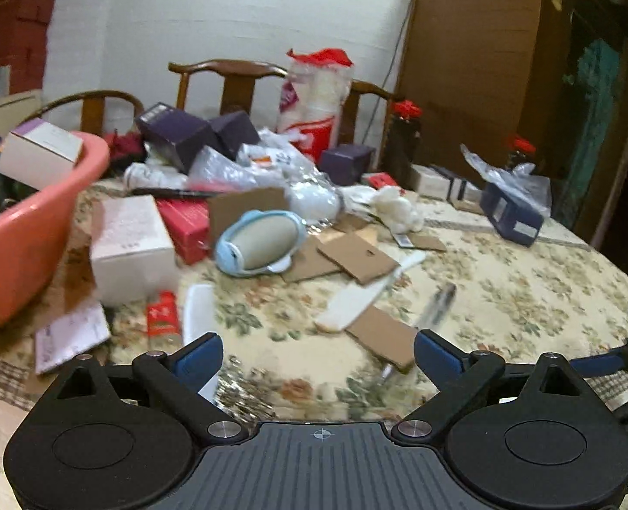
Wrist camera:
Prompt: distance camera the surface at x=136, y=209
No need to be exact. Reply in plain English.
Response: The range from the camera to the surface at x=136, y=209 is 10 inches.

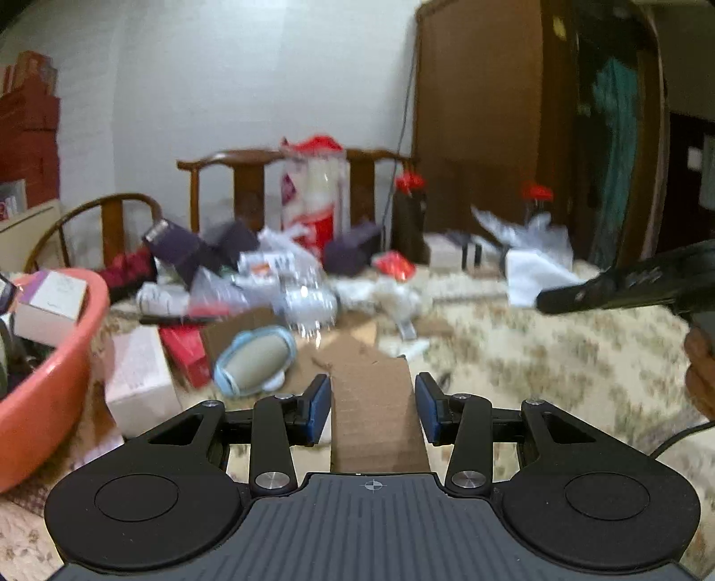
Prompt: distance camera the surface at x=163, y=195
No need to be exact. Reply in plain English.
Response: The range from the camera to the surface at x=163, y=195 is 47 inches.

